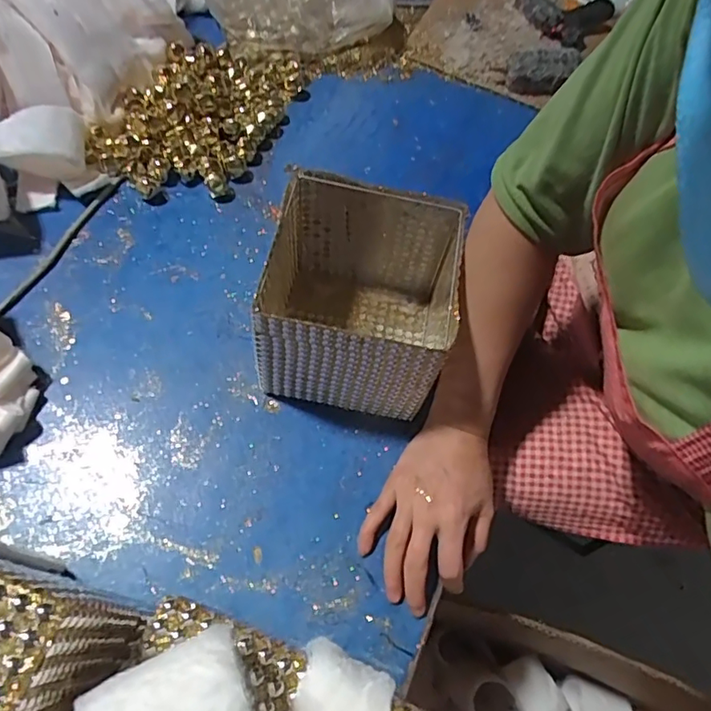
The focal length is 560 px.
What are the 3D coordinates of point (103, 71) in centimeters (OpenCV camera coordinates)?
(-33.4, -37.5, 73.4)

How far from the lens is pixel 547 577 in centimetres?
128.8

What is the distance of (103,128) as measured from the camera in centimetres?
71.3

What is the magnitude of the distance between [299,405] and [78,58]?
1.804 ft

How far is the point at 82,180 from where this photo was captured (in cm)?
67.5

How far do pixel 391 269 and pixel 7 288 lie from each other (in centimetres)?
42.3

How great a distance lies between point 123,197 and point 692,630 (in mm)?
1354

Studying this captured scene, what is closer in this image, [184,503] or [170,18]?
[184,503]

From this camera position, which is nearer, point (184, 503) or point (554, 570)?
point (184, 503)

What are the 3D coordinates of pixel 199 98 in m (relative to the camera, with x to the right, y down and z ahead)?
(-0.215, -0.355, 0.766)

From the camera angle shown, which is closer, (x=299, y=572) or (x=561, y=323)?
(x=299, y=572)

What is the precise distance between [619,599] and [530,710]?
59.0 centimetres

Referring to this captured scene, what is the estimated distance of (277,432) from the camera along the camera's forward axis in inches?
21.04

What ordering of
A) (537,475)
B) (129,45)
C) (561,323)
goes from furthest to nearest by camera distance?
(129,45) > (561,323) > (537,475)

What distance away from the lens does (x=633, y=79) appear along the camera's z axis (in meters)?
0.334

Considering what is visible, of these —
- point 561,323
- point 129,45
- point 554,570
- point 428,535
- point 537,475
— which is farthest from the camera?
point 554,570

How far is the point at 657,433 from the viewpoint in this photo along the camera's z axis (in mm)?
307

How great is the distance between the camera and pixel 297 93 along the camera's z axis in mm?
860

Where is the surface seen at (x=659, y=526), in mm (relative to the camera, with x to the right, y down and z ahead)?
(314, 176, 574)

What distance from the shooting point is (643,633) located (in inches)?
47.11

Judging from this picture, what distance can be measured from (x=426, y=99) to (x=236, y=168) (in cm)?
35.2

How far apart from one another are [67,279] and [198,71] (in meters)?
0.398

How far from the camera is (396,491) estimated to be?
0.498 m
